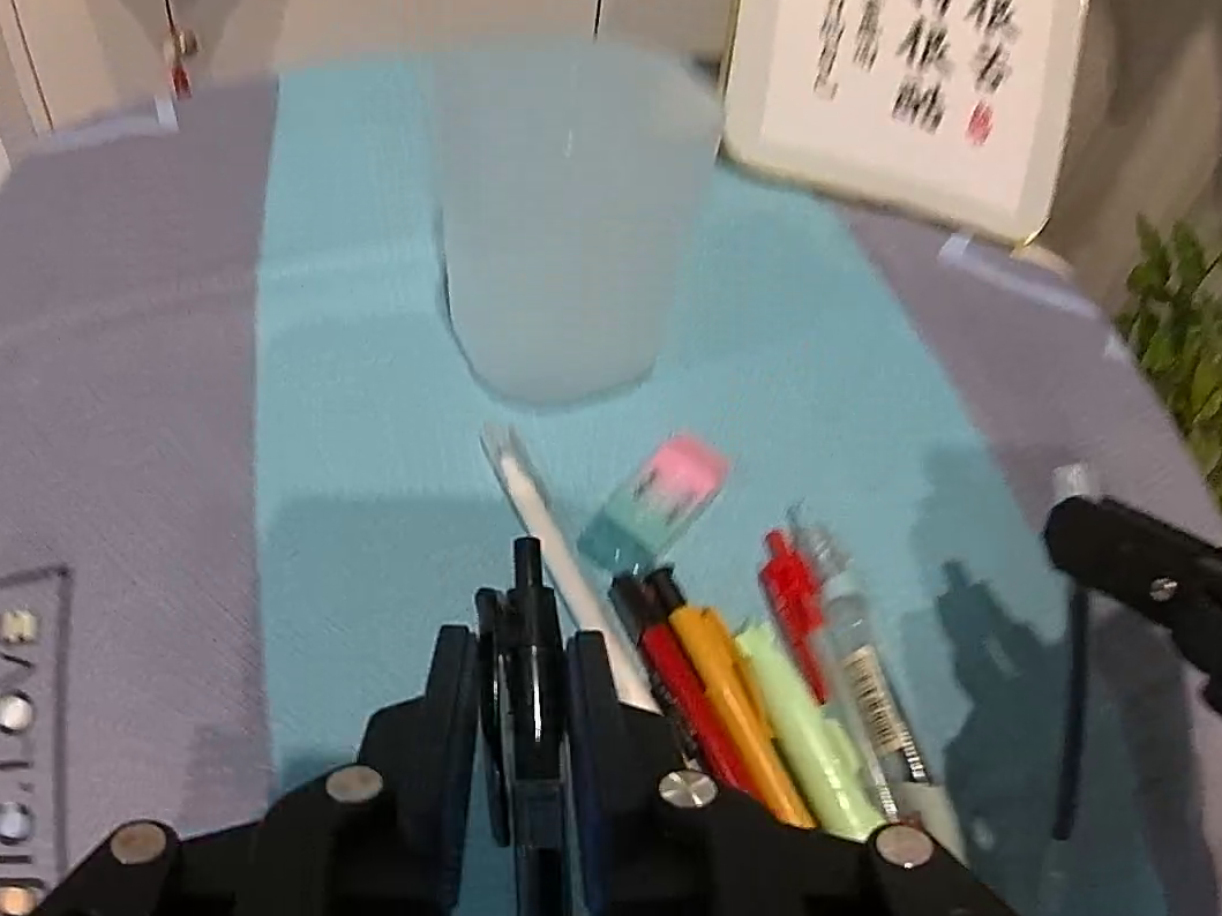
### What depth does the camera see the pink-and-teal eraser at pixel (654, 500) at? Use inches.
Approx. 7.6in.

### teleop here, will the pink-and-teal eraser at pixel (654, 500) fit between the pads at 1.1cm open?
Nope.

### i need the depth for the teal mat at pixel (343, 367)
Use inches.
Approx. 8.9in.

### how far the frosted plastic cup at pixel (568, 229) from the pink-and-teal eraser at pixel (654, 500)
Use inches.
Approx. 3.0in.

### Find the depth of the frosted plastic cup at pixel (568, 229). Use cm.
Approx. 16.4cm.

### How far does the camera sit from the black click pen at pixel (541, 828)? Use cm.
Approx. 10.7cm.

